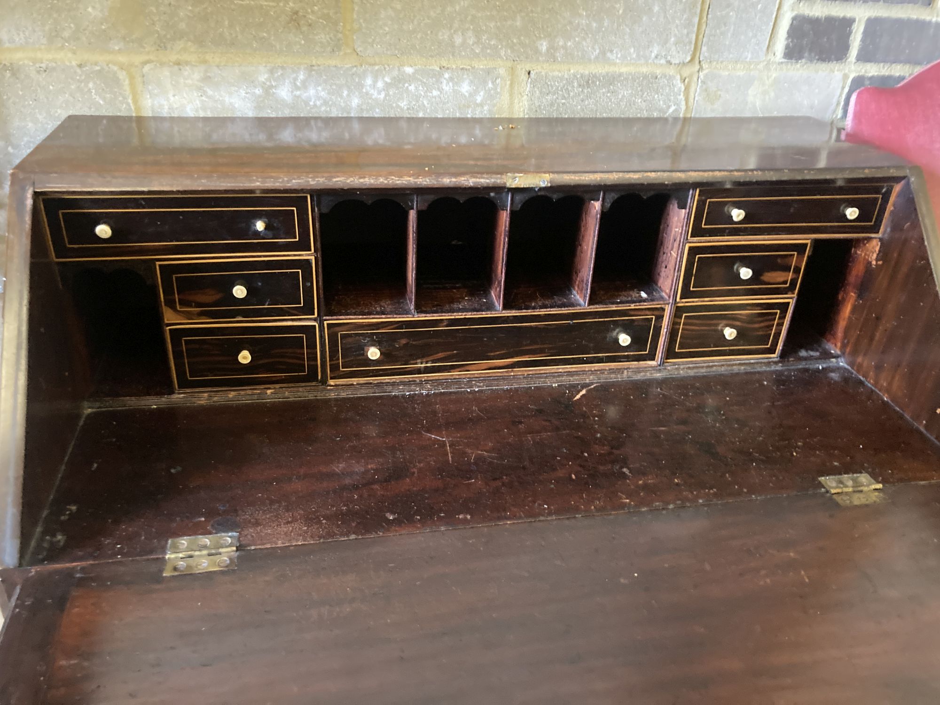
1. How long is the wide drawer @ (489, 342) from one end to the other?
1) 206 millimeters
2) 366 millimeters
2)
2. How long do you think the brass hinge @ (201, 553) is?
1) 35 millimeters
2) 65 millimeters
2)
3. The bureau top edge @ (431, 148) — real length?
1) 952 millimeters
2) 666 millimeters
1)
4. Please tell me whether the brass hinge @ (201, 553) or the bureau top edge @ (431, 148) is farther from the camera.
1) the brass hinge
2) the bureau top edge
2)
